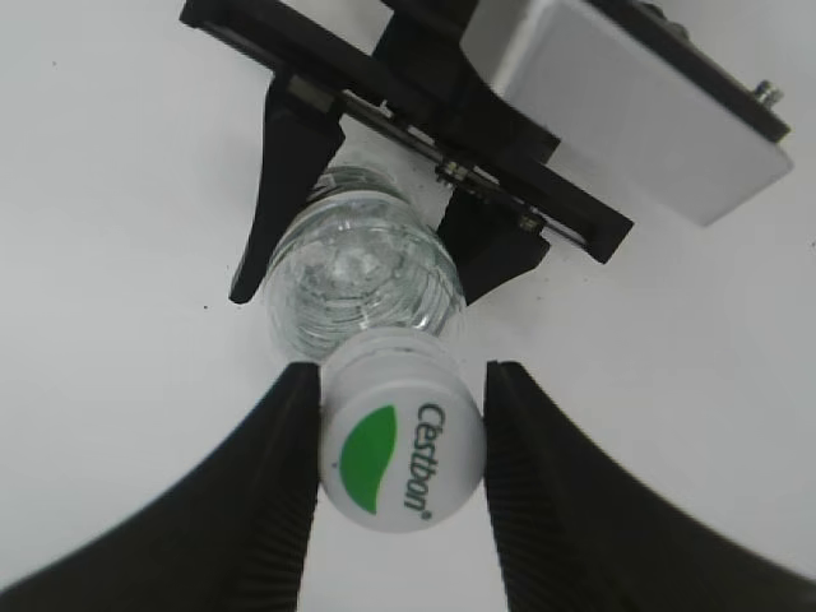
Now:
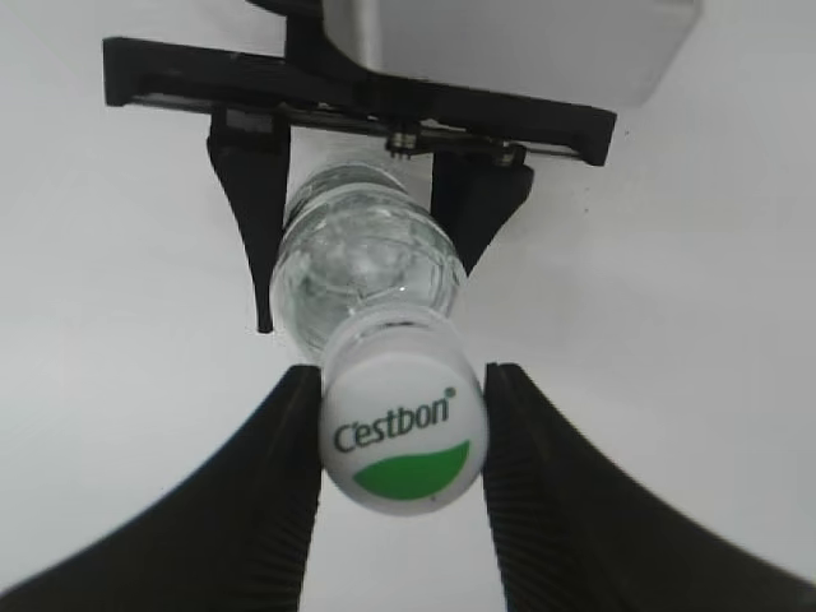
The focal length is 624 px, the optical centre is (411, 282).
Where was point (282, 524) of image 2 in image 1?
on the gripper
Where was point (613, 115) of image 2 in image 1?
[630, 223]
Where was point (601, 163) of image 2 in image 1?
[604, 261]
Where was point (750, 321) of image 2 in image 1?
[654, 449]
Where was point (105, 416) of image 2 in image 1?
[6, 325]
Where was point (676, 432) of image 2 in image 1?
hidden
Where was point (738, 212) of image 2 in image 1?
[680, 348]
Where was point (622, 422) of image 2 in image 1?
hidden
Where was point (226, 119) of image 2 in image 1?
[289, 82]
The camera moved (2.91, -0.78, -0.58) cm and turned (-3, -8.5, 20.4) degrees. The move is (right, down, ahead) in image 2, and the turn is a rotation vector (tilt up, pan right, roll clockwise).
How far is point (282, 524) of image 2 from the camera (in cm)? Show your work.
In image 1: it moves with the camera, so can't triangulate
Estimated depth ≈ 8.7 cm
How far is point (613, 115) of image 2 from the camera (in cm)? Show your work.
In image 1: (630, 223)
Lens distortion: small
Corrected for the turn = (630, 223) rotated by (3, 8.5, -20.4) degrees = (697, 90)
Shift in x = 697 - 613 = 84 px
Pixels from centre = 697 - 411 = 286 px
Depth = (focal length * move right - pixels from centre * move ahead) / shift = (624 * 2.91 - 286 * (-0.58)) / 84 = (1815.84 - (-165.88)) / 84 = 1981.72 / 84 = 23.6 cm
